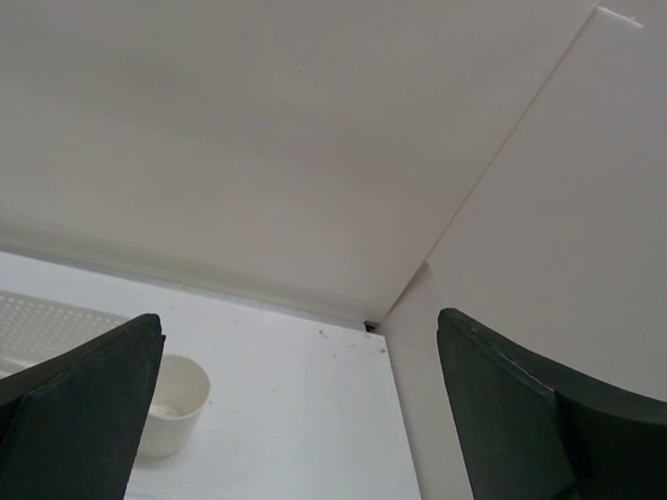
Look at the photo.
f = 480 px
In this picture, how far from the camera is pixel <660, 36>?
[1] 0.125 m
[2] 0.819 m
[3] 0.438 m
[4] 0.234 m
3
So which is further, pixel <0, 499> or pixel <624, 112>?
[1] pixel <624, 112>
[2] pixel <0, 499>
1
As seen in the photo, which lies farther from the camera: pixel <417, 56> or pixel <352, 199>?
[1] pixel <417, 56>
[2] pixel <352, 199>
2
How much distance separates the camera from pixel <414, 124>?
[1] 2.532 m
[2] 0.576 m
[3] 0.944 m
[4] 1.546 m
2
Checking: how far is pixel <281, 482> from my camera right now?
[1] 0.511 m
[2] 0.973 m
1
